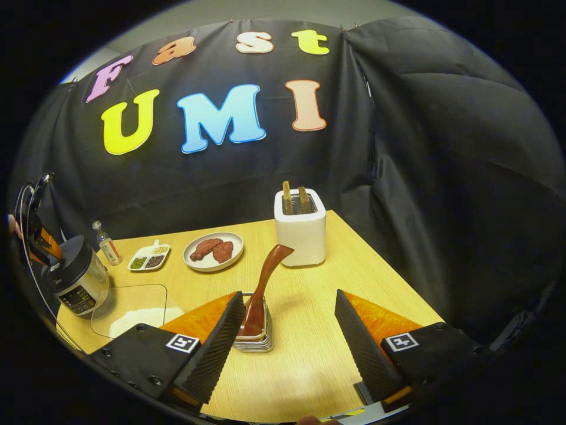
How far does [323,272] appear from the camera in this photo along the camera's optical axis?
432 millimetres

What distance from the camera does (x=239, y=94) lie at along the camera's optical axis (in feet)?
2.098

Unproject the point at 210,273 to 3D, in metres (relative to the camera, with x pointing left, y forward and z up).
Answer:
(0.202, 0.471, -0.187)

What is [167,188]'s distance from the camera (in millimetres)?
699

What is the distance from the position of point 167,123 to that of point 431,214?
46.73 inches

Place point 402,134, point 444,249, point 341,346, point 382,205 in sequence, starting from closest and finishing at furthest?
1. point 341,346
2. point 444,249
3. point 402,134
4. point 382,205

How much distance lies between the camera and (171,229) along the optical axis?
2.487 ft

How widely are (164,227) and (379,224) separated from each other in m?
1.027

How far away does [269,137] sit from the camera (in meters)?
0.741

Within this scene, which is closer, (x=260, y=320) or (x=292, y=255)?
(x=260, y=320)

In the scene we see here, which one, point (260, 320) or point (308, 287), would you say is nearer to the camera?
point (260, 320)

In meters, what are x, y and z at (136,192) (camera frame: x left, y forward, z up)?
(0.658, 0.656, 0.105)

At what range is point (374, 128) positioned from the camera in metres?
0.790

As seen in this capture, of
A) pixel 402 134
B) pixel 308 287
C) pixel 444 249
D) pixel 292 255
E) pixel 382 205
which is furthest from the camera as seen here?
pixel 382 205

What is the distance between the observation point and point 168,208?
2.379 ft

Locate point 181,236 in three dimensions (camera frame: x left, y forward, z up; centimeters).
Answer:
(41.9, 69.4, -10.8)

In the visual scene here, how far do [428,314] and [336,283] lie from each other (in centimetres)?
23.0

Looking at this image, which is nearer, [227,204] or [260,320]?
[260,320]

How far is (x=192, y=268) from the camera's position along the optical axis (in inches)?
18.70

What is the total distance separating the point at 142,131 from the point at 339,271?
92.8 centimetres

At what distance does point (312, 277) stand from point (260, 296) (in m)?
0.204

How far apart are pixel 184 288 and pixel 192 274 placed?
66mm

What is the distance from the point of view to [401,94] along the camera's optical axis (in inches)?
21.87
